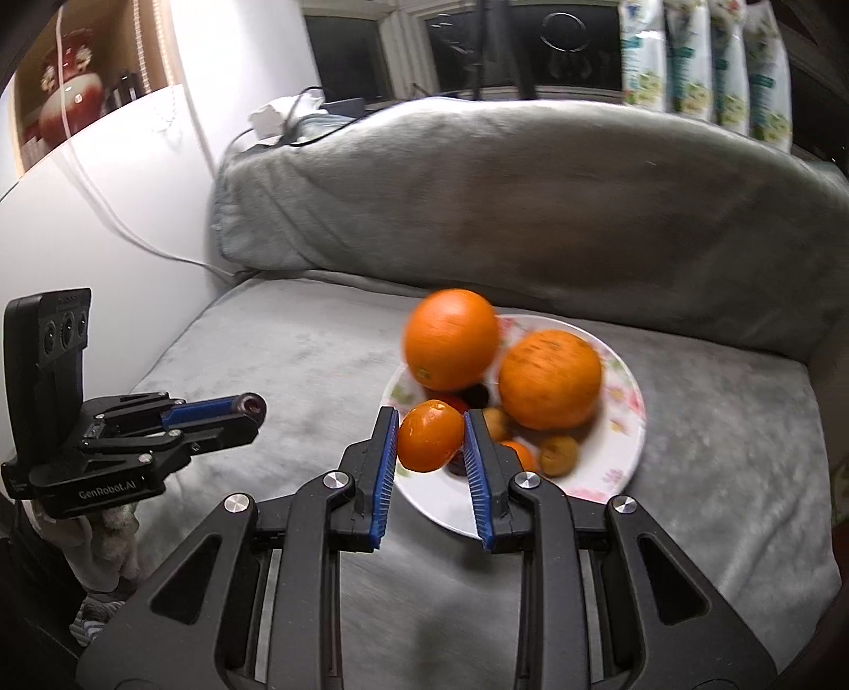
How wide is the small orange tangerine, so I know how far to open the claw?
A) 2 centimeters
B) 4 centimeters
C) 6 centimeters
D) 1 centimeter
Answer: A)
